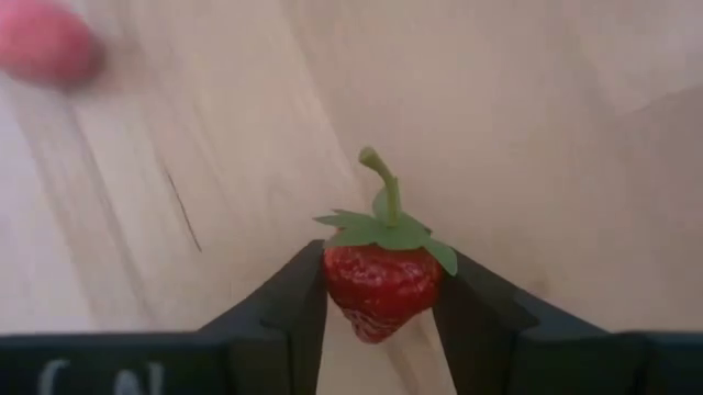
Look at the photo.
> Work out how far the point at (177,157) is from the camera's viewpoint. In centimeters, please.
13.9cm
> Based on this photo, what's the distance between the point at (177,157) and the point at (281,29)? In centimeters, please.
6.5cm
> What's the distance to the point at (281,29) from the camera position? In centimeters, please.
14.0cm
